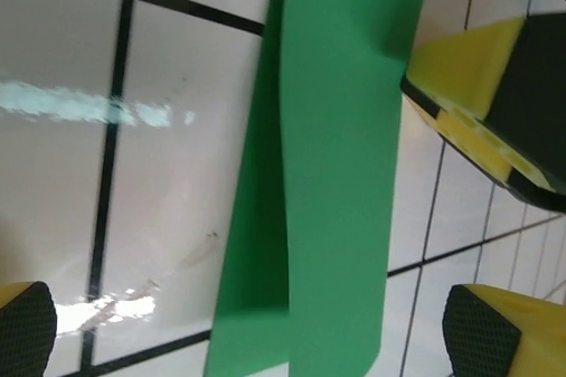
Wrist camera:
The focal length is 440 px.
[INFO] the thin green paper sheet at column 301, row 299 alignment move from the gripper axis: 2.2 centimetres to the right, then 6.3 centimetres down
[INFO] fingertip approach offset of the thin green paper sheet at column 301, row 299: 6.2 centimetres
